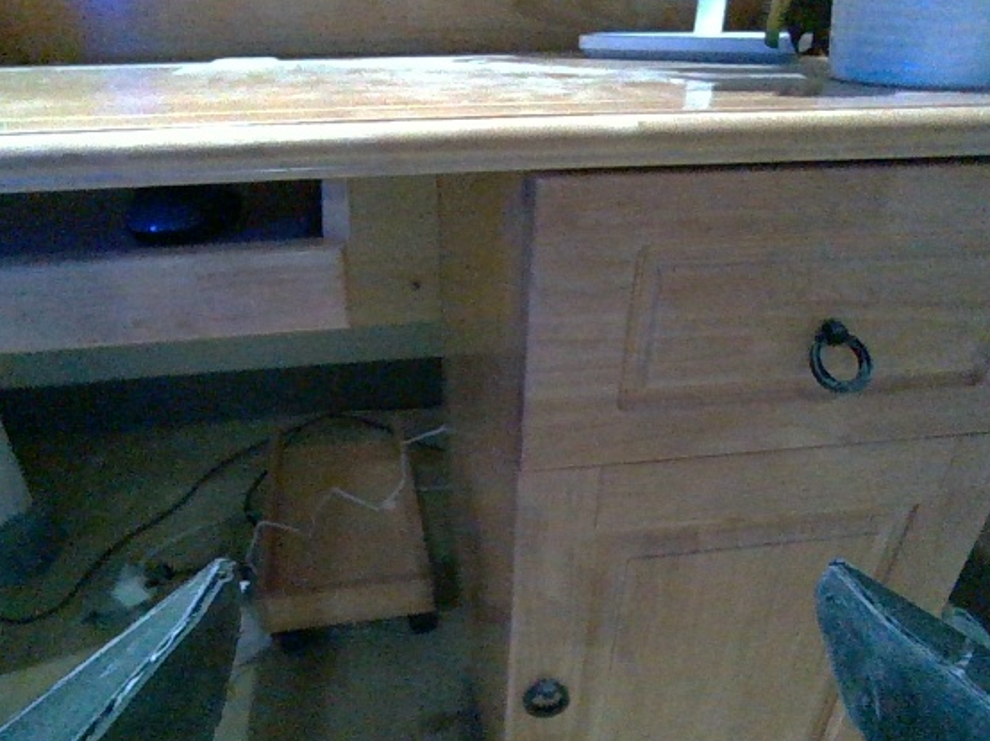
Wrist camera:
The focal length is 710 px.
If only the right half of the picture were kept, would the part of the drawer at (840, 356) be cropped out?
no
Does a rightward nudge carry the mouse at (181, 211) away from the centre or toward the centre of the image?
toward the centre
In the camera image, does the mouse at (181, 211) fail to be on the gripper's left?
no
